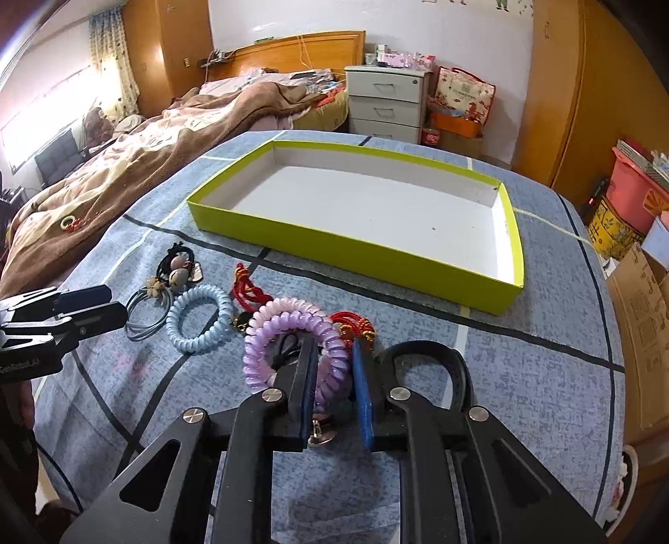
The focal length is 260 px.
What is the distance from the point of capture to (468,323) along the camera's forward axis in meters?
0.149

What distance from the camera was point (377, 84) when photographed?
3.201ft

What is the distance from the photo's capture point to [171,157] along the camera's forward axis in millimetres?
527

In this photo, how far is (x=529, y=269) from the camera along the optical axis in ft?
0.576

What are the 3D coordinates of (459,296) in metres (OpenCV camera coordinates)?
(0.082, 0.010, 0.153)

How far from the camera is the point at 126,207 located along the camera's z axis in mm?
430

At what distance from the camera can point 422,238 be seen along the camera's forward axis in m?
0.200

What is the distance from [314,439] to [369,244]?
0.112 m

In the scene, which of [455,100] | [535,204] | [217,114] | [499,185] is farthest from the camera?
[455,100]

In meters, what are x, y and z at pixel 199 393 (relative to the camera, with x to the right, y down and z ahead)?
(-0.078, 0.066, 0.125)

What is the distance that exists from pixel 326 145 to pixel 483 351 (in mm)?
260

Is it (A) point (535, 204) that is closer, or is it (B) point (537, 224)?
(B) point (537, 224)

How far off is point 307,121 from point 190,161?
598 mm

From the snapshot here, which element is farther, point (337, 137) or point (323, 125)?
point (323, 125)

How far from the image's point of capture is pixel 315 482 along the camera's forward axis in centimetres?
9.7

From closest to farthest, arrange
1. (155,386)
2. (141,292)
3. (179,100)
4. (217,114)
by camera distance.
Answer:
(155,386) < (141,292) < (217,114) < (179,100)

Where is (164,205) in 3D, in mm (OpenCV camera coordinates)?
(-215, -97, 267)

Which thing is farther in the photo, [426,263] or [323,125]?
[323,125]

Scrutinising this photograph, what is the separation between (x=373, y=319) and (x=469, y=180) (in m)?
0.187

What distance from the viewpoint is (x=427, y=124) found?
1188 millimetres

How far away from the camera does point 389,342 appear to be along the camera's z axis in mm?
146

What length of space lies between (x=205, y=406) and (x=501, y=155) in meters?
1.919

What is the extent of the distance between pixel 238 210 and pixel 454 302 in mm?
212
